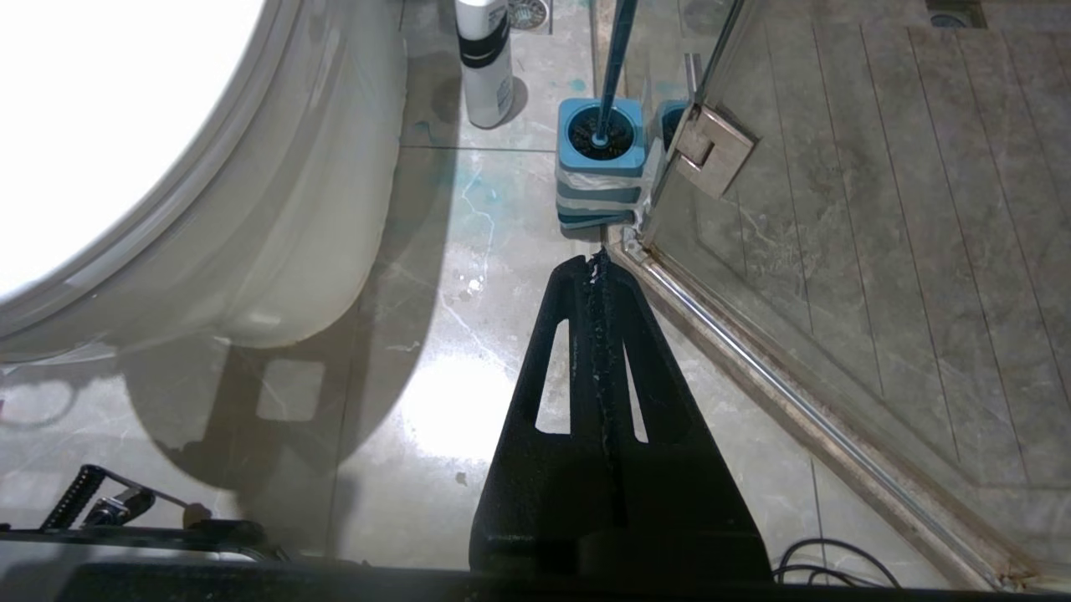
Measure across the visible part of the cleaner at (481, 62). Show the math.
True size: about 6.7 cm
Edges: (461, 64), (511, 60)
Size in pixels = sqrt((511 - 461)^2 + (64 - 60)^2) = 50 px
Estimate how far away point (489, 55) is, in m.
0.697
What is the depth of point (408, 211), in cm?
78.4
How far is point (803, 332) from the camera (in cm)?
59.1
